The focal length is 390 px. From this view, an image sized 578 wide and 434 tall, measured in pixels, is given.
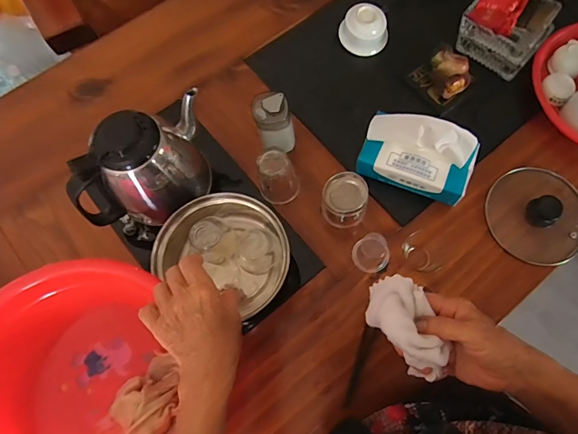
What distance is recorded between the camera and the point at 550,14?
57.7 centimetres

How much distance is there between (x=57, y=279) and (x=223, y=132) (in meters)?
0.32

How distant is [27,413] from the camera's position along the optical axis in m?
0.49

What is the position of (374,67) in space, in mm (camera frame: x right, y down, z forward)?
(156, -266, 693)

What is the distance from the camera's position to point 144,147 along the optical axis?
490 mm

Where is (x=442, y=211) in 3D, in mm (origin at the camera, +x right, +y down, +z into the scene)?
(236, -8, 567)

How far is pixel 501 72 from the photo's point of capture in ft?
2.04

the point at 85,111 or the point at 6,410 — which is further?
the point at 85,111

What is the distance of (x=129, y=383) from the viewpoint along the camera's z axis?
0.51 meters

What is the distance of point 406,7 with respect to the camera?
2.276 ft

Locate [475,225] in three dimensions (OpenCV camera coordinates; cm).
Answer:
(28.1, 1.2, 55.4)

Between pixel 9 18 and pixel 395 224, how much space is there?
1484mm

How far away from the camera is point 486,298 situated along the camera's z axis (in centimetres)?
50.8

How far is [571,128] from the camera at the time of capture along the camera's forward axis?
1.829 ft

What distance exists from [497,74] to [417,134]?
0.805ft

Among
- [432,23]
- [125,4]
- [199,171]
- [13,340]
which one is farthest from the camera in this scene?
[125,4]

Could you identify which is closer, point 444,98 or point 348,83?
point 444,98

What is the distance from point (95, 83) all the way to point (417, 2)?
1.868 ft

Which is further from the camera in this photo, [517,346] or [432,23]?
[432,23]

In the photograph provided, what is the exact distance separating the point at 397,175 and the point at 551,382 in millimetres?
319

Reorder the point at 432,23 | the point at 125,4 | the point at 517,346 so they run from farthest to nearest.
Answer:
the point at 125,4 > the point at 432,23 > the point at 517,346

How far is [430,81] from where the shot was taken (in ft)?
2.06

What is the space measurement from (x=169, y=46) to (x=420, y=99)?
43.6 cm
